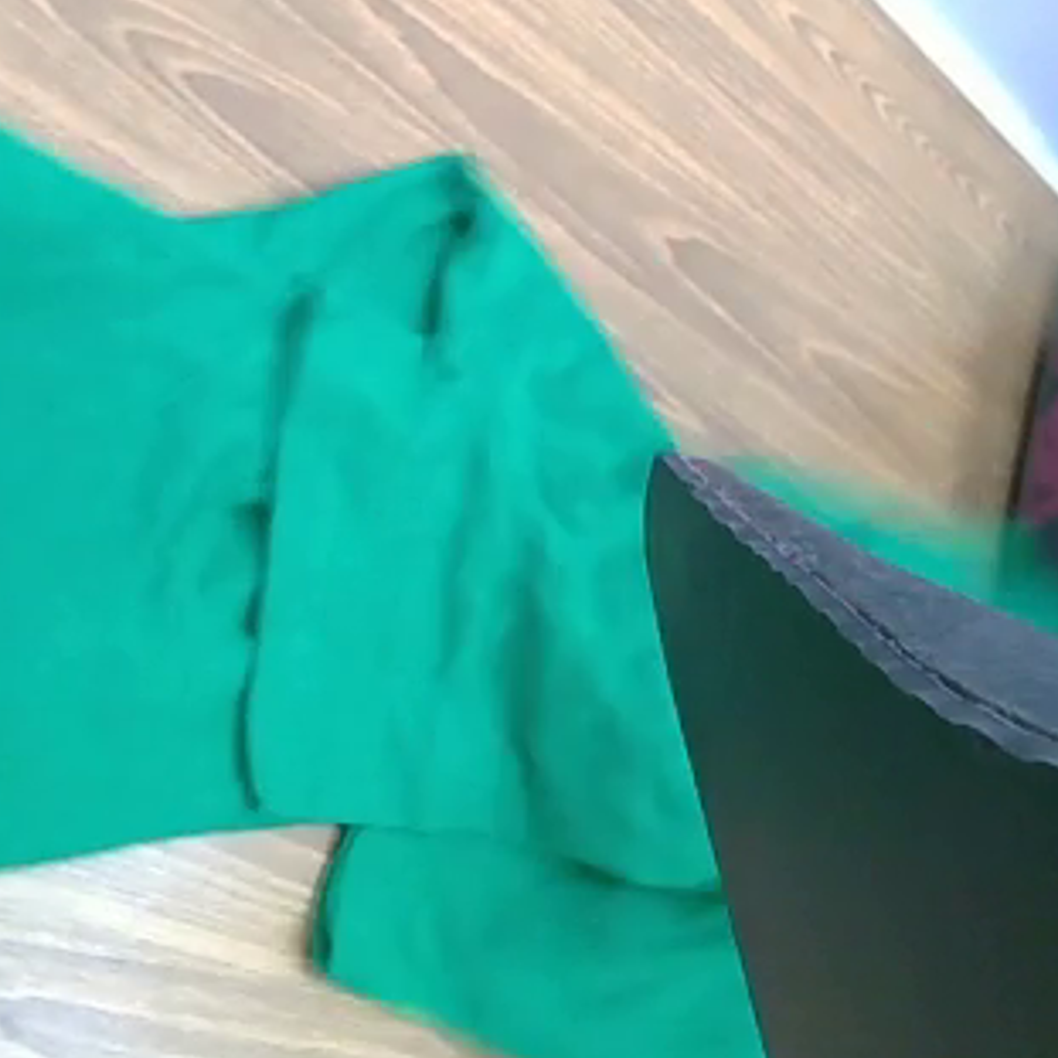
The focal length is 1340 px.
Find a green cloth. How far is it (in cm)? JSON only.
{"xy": [284, 481], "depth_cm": 43.5}
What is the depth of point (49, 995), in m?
0.362
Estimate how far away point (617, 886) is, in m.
0.495
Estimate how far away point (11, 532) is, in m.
0.379
